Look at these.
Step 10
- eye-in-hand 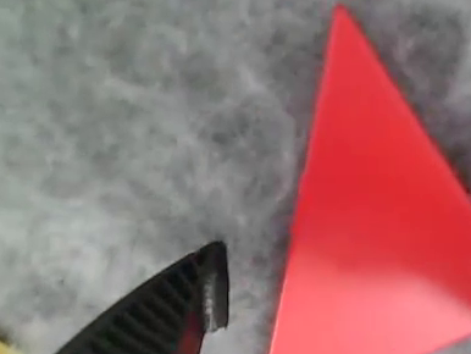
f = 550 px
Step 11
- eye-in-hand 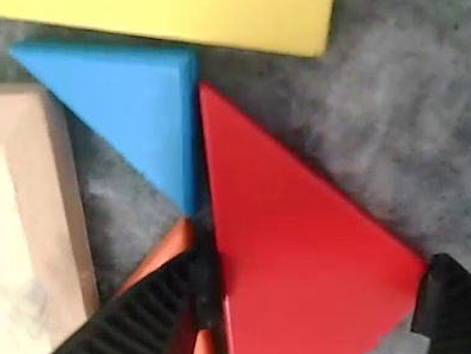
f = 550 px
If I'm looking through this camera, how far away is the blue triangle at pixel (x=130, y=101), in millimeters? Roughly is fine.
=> Roughly 104 millimeters
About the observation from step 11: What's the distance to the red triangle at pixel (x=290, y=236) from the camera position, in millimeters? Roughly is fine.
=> Roughly 108 millimeters
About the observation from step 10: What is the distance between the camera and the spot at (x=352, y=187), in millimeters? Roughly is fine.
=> Roughly 104 millimeters
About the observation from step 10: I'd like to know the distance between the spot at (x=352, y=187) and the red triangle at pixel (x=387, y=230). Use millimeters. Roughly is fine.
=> Roughly 11 millimeters
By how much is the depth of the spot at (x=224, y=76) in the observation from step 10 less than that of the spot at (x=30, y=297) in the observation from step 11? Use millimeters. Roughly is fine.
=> 24 millimeters
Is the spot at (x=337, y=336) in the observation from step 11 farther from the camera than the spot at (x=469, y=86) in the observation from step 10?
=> Yep
